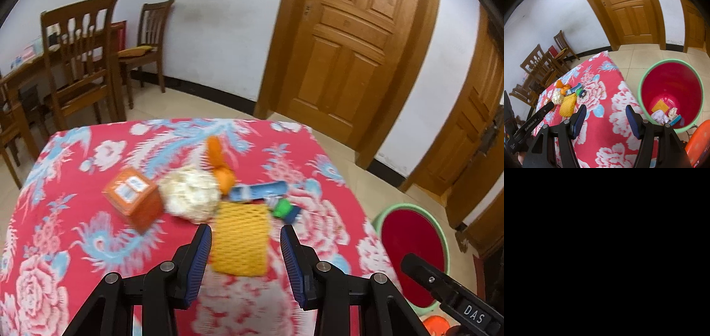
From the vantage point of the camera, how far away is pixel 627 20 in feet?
3.17

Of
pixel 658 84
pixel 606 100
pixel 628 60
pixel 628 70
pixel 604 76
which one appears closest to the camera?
pixel 606 100

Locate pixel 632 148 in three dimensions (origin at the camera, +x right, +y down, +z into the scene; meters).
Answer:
(0.054, 0.128, 0.117)

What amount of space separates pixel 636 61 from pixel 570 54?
1716 mm

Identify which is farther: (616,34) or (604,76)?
(616,34)

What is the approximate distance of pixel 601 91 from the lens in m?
0.24

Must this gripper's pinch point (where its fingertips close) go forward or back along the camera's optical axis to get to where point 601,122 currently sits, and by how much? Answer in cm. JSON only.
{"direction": "forward", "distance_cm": 5.1}

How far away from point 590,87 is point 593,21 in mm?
1332

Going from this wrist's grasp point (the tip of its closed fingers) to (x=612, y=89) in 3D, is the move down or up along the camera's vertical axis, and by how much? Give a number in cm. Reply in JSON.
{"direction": "up", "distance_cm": 2.5}

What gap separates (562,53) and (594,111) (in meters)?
1.73

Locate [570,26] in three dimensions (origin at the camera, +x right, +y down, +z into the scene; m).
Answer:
(-0.726, -1.208, 1.163)

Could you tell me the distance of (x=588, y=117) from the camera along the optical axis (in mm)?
204

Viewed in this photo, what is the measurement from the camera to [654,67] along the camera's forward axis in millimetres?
243

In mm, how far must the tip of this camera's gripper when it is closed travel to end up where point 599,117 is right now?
79

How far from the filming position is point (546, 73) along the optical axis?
3.075ft

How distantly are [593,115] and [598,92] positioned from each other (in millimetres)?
70

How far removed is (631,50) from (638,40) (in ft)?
0.89

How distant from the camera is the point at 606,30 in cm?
108.9

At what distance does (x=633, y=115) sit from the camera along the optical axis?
0.08 metres

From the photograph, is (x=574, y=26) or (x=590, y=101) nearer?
(x=590, y=101)

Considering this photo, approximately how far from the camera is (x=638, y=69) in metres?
0.95

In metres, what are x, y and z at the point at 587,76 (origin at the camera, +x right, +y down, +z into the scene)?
(-0.076, -0.039, 0.316)

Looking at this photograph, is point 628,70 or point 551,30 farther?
point 551,30

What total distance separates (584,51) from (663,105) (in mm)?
1827

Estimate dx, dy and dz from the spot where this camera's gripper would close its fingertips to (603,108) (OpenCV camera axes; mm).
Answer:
(-9, 24, 73)

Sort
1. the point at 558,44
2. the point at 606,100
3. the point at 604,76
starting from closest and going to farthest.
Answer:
the point at 606,100
the point at 604,76
the point at 558,44

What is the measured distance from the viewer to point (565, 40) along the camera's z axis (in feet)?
4.58
